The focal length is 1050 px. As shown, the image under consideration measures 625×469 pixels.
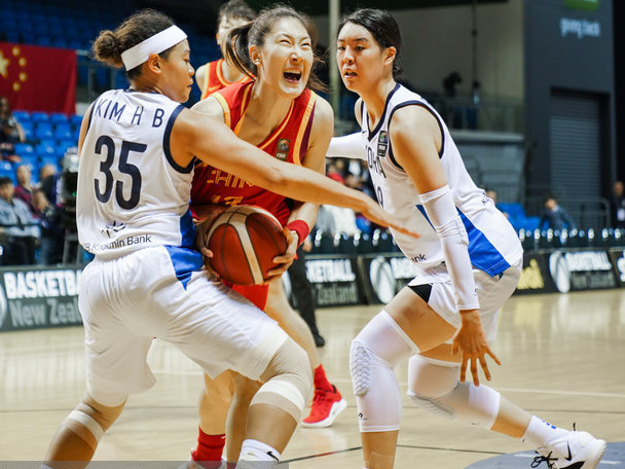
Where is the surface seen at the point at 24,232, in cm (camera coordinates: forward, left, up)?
(1260, 349, 2)

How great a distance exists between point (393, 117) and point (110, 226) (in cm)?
112

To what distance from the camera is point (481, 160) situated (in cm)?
2306

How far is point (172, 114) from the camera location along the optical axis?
131 inches

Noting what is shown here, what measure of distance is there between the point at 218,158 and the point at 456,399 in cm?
148

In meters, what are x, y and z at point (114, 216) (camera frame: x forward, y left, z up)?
(3.39, 0.64, 0.06)

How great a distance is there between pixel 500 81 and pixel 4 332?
16717mm

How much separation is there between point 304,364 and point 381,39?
53.2 inches

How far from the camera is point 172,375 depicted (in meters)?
7.80

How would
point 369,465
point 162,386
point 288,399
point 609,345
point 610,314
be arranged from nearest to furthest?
point 288,399
point 369,465
point 162,386
point 609,345
point 610,314

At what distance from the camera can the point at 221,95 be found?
4.15 meters

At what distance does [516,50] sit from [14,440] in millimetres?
21014

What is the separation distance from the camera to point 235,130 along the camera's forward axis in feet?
13.5

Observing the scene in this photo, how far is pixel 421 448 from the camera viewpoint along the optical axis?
16.8 feet

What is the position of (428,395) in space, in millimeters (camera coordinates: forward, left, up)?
(4077, -448, -624)

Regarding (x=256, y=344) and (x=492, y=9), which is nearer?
(x=256, y=344)

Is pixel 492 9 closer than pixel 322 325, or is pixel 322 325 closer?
pixel 322 325

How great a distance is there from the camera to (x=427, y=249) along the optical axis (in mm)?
4028

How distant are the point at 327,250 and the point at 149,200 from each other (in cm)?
1065

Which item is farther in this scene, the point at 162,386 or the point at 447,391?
the point at 162,386

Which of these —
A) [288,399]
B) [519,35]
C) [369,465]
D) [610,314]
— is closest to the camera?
[288,399]

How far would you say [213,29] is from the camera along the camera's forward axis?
26997 mm

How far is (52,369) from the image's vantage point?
8.10m
